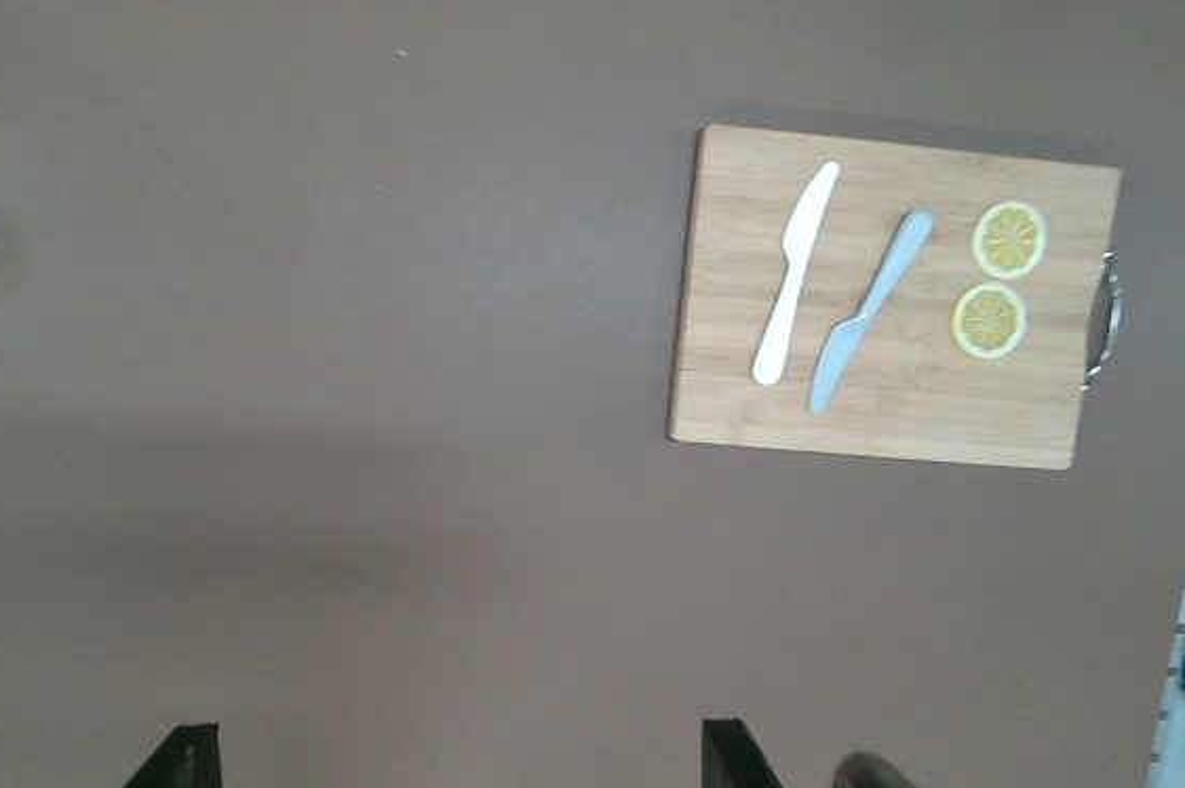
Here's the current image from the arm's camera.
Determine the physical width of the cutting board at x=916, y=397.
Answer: About 33 centimeters
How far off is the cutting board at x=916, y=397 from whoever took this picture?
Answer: About 64 centimeters
